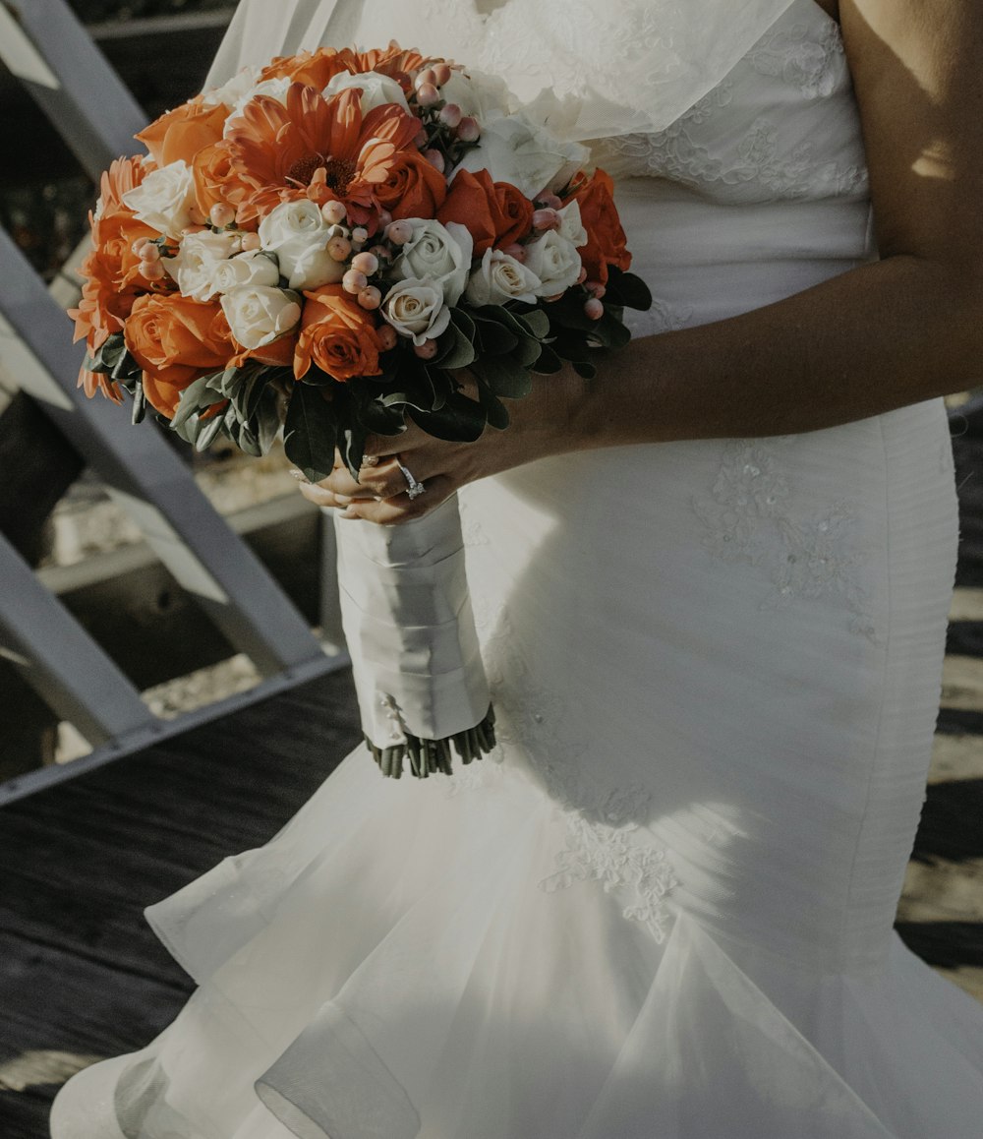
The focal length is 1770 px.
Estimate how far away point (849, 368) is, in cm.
96.0
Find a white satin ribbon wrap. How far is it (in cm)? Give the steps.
Position in the image: (410, 628)
Opposite edges: (396, 527), (428, 737)
Apparent size = √((428 - 396)² + (737 - 527)²) = 212 px
Physical size ≈ 12.9 cm
Depth = focal length × physical size / apparent size = 1770 × 12.9 / 212 = 107.7 cm
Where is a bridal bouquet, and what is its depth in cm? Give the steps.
Position in the image: (355, 305)
Opposite edges: (298, 55), (463, 755)
Apparent size = √((463 - 298)² + (755 - 55)²) = 719 px
Physical size ≈ 37.1 cm
Depth = focal length × physical size / apparent size = 1770 × 37.1 / 719 = 91.3 cm
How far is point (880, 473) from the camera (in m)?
1.032
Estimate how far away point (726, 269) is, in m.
1.017
